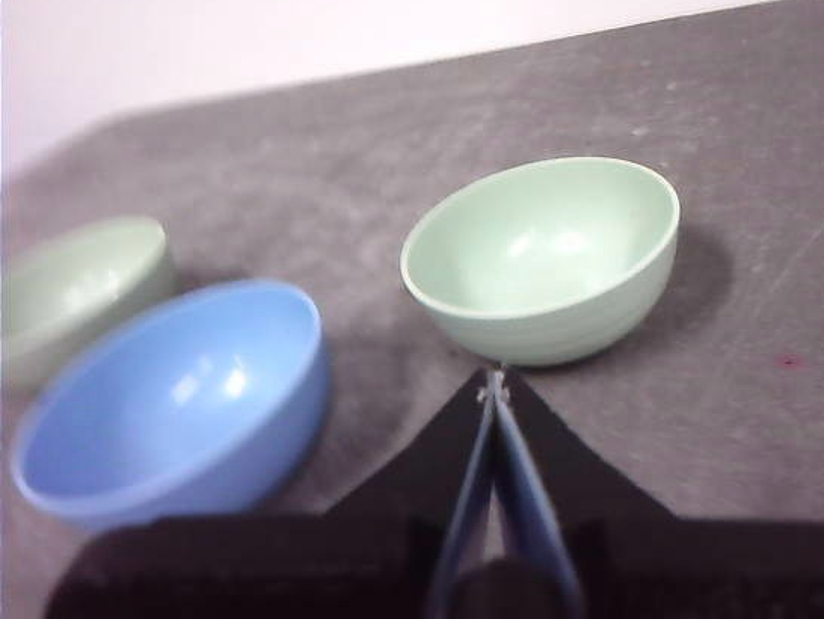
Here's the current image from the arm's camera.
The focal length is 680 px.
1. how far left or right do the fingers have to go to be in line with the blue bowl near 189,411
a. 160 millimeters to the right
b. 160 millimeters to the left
b
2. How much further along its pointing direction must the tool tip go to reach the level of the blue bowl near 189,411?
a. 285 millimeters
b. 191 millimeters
b
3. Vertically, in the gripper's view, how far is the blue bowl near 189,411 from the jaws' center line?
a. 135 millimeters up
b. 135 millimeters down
b
